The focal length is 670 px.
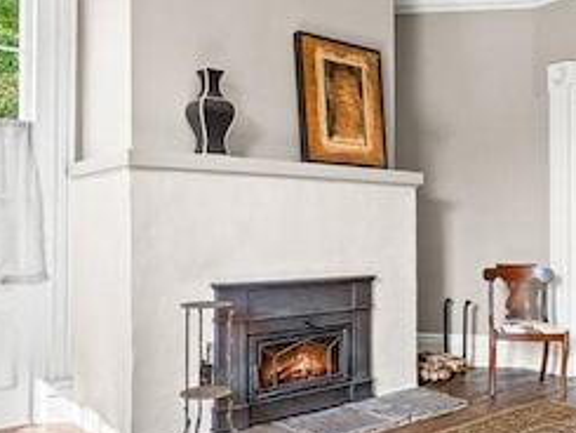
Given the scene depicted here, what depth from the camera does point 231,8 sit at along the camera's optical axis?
410cm

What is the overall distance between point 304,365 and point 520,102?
275cm

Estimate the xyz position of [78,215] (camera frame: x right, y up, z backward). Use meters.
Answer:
(-1.15, 0.00, -4.07)

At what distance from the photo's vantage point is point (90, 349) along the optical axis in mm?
3874

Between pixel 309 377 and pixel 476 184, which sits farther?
pixel 476 184

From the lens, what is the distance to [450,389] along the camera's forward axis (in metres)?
4.47

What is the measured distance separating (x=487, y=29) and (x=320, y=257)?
255 centimetres

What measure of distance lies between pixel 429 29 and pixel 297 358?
3044 mm

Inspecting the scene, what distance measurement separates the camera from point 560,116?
482 cm

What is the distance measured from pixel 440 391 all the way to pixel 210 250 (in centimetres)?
187

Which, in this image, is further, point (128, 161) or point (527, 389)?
point (527, 389)

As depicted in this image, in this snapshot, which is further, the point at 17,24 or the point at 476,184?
the point at 476,184

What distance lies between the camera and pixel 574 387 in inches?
172

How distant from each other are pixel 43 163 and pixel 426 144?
294cm

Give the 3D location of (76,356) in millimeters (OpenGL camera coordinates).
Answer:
(-1170, -808, -4083)

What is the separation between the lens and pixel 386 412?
3.86 metres

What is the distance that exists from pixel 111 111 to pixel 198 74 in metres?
0.51

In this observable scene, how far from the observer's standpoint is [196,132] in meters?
3.86

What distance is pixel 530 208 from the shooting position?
505 centimetres

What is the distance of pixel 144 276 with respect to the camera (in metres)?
3.50

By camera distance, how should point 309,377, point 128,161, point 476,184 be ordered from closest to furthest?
point 128,161 → point 309,377 → point 476,184

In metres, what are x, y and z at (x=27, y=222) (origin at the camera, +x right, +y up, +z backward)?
(-1.42, -0.04, -4.08)

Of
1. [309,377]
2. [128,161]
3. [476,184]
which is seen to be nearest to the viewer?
[128,161]
